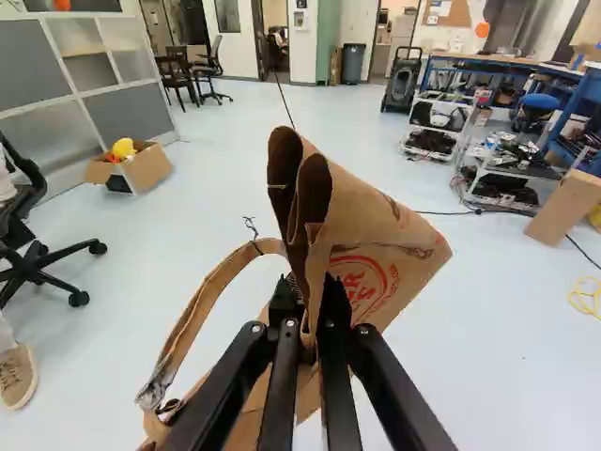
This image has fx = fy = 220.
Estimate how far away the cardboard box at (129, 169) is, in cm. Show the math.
Actual size ≈ 54.6 cm
Edge pixels: (99, 183), (164, 155)
Apparent size = √((164 − 99)² + (183 − 155)²) = 71 px
Distance = focal length × actual size / apparent size = 220 × 54.6 / 71 = 169.2 cm
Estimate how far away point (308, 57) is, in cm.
574.2
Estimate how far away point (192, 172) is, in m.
2.23
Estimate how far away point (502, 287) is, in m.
1.24
